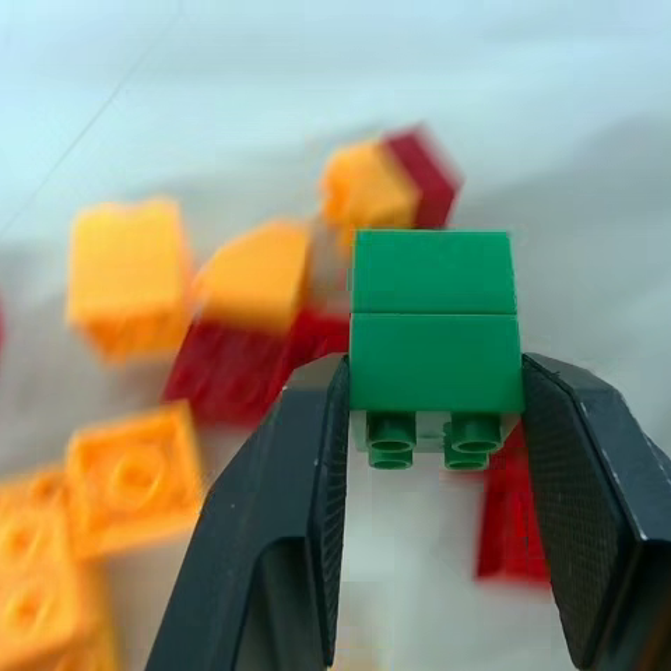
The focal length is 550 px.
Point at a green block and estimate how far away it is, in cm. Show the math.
Location: (408, 271)
Edges: (352, 272), (513, 272)
Span in the image = 513 − 352 = 161 px
Actual span ≈ 3.0 cm
Distance = focal length × actual span ÷ span in the image = 550 × 3.0 ÷ 161 = 10.2 cm
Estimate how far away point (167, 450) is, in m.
0.140
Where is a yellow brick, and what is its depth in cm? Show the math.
Location: (134, 469)
Edges: (70, 495), (199, 465)
Span in the image = √((199 − 70)² + (495 − 465)²) = 132 px
Actual span ≈ 3.1 cm
Distance = focal length × actual span ÷ span in the image = 550 × 3.1 ÷ 132 = 12.9 cm
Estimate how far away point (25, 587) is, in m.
0.119
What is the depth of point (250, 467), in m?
0.066
